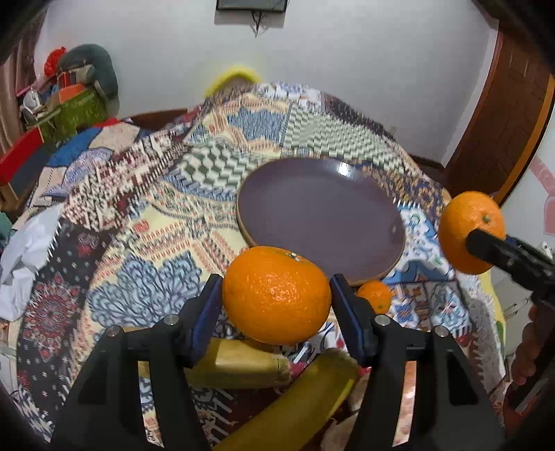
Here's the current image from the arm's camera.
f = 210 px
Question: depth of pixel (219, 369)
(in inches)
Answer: approximately 3.9 in

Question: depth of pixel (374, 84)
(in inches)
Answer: approximately 46.6 in

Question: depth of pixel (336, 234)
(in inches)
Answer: approximately 8.8 in

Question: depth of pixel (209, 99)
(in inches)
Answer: approximately 22.3 in

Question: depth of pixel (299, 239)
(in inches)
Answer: approximately 8.3 in

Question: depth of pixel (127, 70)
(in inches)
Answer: approximately 33.7 in

